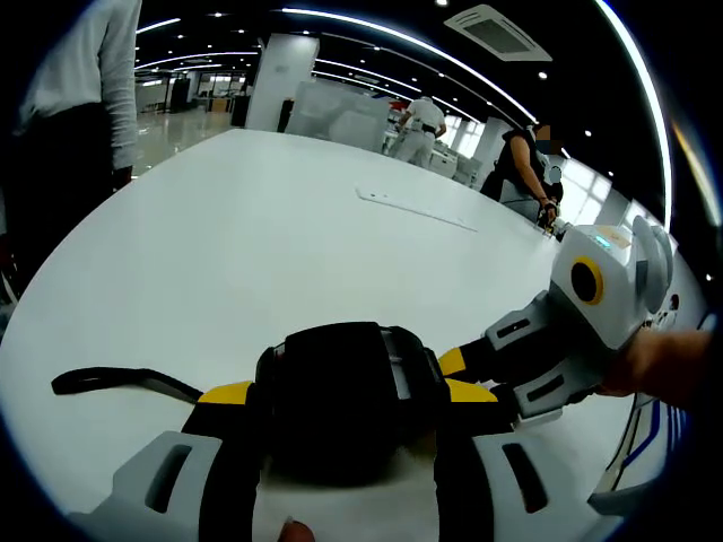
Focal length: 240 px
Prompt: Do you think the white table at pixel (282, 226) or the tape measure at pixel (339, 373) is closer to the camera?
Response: the tape measure

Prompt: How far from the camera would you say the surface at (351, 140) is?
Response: around 37.6 inches

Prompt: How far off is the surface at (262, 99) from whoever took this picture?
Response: around 125.2 inches

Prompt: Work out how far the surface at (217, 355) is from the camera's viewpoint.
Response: around 5.5 inches

